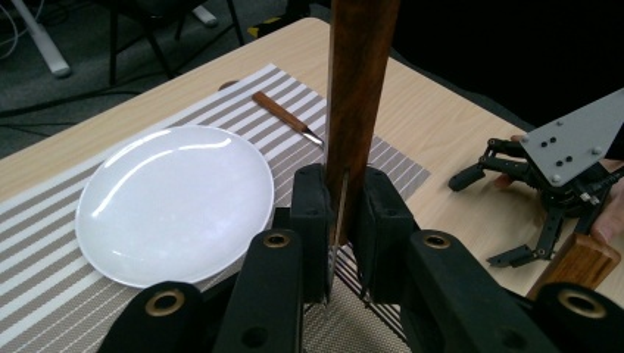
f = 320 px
point 212,74 farther than point 84,312 by - 0.20 m
camera-to-point 164,155 distance - 0.38 m
point 84,312 to point 409,252 straight line - 0.32 m
point 365,249 camera depth - 0.09 m
point 599,150 distance from viewpoint - 0.24 m
